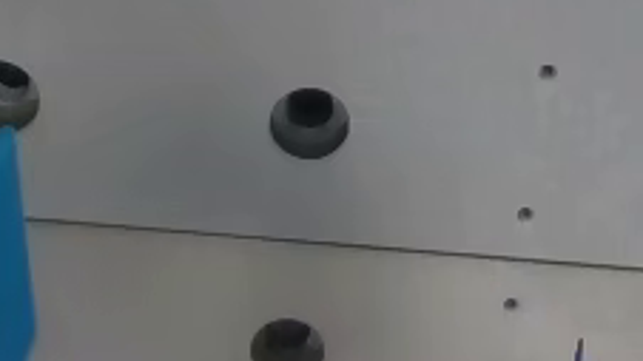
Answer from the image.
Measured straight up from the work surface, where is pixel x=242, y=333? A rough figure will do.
Roughly 0mm
